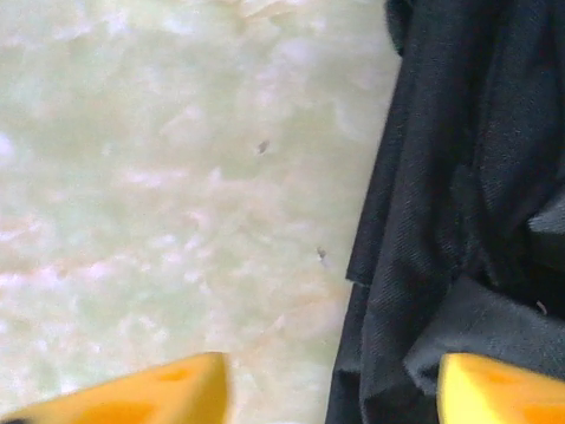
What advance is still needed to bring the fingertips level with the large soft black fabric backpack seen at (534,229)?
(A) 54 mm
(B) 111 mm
(A) 54 mm

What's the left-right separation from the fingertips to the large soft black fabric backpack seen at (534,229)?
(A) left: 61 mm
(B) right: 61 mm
(B) right: 61 mm

